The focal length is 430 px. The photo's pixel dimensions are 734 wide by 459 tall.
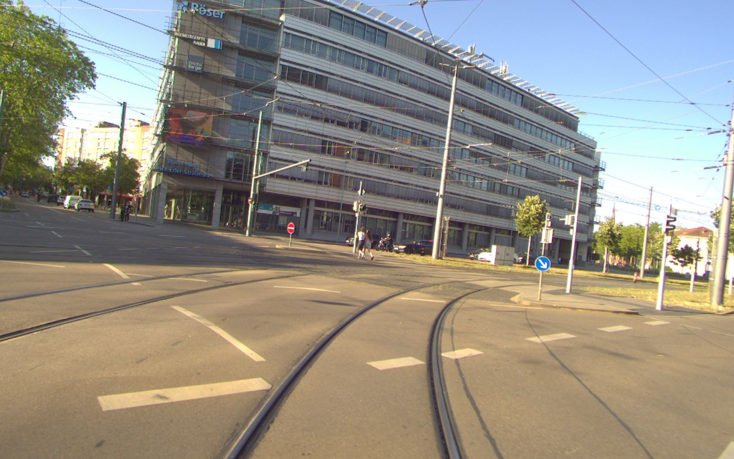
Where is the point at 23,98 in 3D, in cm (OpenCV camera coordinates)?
(-2930, -1079, 3539)

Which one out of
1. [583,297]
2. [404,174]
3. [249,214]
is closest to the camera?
[583,297]

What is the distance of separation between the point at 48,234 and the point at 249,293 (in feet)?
45.8

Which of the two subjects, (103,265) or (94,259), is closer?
(103,265)

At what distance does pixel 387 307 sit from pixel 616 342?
4324 mm

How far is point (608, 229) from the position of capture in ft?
140

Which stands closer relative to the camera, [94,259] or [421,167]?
[94,259]

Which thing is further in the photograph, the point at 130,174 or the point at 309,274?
the point at 130,174

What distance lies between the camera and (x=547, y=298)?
1314 cm

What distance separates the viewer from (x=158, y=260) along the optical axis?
12689 millimetres

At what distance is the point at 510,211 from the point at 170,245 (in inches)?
2166

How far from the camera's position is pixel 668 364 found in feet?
22.3

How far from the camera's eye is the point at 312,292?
9577 mm

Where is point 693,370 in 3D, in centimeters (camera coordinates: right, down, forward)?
(488, 203, 662)

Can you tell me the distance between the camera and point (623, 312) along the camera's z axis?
1258 centimetres

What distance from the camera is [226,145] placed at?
138ft

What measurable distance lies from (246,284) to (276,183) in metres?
34.8

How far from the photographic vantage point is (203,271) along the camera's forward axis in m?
11.3

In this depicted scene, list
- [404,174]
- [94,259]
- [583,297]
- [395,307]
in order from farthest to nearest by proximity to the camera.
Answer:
[404,174]
[583,297]
[94,259]
[395,307]

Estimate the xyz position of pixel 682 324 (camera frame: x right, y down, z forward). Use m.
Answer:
(8.63, 2.50, 12.11)

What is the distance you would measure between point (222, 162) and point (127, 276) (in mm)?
35863

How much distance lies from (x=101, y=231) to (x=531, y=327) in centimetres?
2200

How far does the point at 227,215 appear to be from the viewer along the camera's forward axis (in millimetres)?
57743
